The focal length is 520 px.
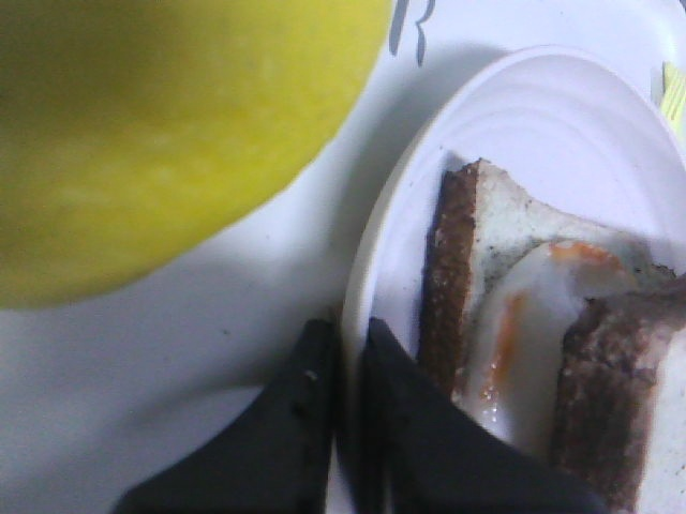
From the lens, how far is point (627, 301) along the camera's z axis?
0.436 ft

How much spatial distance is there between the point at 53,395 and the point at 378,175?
102 mm

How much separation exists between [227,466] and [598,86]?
6.94 inches

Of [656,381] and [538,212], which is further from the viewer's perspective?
[538,212]

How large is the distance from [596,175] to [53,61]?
19.0 centimetres

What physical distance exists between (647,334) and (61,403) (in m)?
0.12

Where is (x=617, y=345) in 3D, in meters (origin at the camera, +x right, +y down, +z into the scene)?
(0.061, 0.025, 0.118)

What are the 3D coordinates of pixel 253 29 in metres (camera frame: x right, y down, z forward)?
(-0.018, -0.041, 0.106)

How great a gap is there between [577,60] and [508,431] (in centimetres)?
11.7

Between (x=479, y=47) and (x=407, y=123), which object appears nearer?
(x=407, y=123)

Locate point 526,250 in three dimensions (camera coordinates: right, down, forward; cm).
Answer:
(5.5, 0.5, 15.9)

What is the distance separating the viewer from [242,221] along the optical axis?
12.6 centimetres

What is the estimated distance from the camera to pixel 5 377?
9.2cm

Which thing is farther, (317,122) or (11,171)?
(317,122)

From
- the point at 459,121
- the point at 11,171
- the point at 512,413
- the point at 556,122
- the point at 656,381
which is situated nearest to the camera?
the point at 11,171

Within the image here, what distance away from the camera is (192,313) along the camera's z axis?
4.57 inches

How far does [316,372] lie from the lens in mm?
95

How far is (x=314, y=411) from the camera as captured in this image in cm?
8.4

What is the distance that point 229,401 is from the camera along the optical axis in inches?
4.74

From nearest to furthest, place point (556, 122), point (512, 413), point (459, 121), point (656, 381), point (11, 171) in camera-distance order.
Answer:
point (11, 171)
point (656, 381)
point (512, 413)
point (459, 121)
point (556, 122)

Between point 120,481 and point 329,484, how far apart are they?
0.05 meters

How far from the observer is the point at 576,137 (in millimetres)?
197

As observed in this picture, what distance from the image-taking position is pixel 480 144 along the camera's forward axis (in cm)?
17.4
